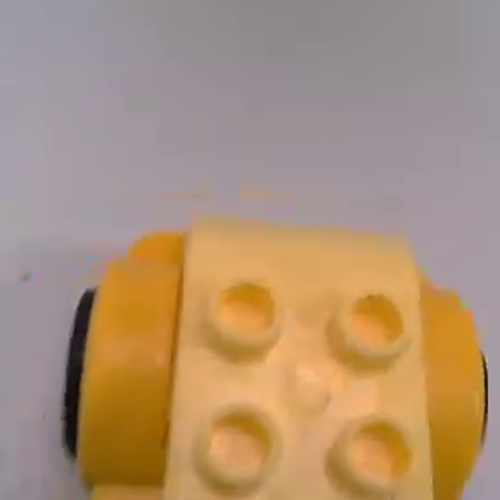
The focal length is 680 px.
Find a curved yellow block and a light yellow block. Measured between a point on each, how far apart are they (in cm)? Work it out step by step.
Curved yellow block: pixel (452, 353), depth: about 9.2 cm
Light yellow block: pixel (298, 403), depth: about 8.2 cm
Difference in the image plane: about 2.2 cm
Depth difference = 9.2 - 8.2 = 1.0 cm
Distance = sqrt(difference in the image plane^2 + depth difference^2) = sqrt(2.2^2 + 1.0^2) = 2.4 cm
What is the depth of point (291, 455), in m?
0.079
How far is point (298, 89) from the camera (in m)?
0.153
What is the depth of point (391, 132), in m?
0.152
